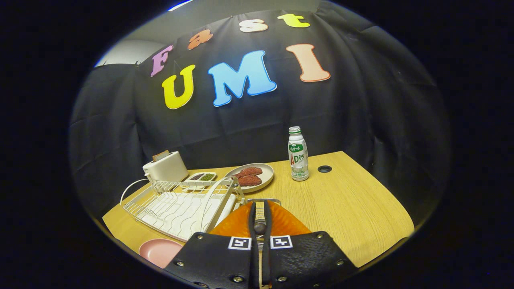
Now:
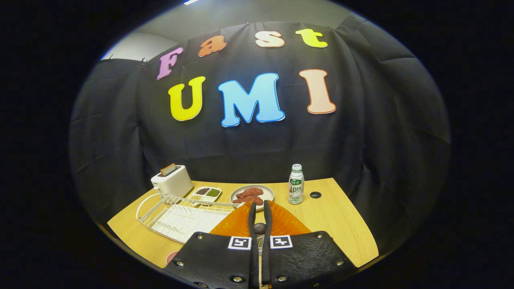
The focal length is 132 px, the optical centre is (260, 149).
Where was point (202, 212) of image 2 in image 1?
[192, 197]
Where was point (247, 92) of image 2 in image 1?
[236, 70]
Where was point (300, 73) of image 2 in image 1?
[287, 48]
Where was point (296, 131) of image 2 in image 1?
[291, 102]
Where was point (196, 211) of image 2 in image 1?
[186, 196]
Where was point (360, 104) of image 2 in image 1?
[355, 72]
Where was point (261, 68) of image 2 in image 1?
[247, 49]
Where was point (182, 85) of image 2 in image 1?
[174, 76]
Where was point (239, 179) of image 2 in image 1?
[236, 161]
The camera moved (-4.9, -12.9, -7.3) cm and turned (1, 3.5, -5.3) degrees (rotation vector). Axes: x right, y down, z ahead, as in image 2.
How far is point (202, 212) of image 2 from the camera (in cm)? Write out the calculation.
Match in image 1: (192, 197)
Lens distortion: too large to triangulate
Depth ~ 47.1 cm
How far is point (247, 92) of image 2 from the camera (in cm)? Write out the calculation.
Match in image 1: (236, 70)
Lens distortion: too large to triangulate
Depth ~ 63.9 cm
